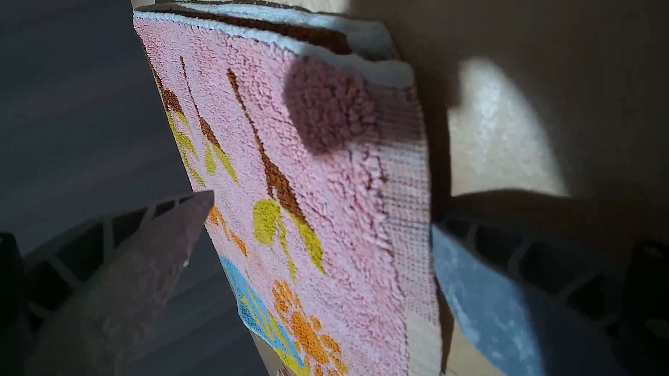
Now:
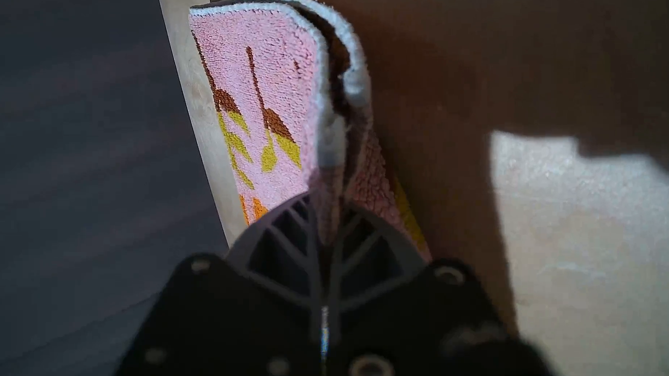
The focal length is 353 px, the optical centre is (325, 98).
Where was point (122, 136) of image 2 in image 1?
[118, 150]
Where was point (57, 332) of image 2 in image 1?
hidden
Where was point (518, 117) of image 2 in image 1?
moved
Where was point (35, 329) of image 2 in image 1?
hidden
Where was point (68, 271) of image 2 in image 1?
hidden
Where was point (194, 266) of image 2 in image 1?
on the gripper
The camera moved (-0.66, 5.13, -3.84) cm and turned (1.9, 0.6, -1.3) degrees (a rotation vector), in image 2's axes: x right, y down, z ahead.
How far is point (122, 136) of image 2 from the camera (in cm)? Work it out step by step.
In image 1: (118, 150)
Lens distortion: too large to triangulate
Depth: about 91.2 cm
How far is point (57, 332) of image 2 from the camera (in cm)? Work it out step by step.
In image 1: hidden, so can't triangulate
Depth: about 88.7 cm
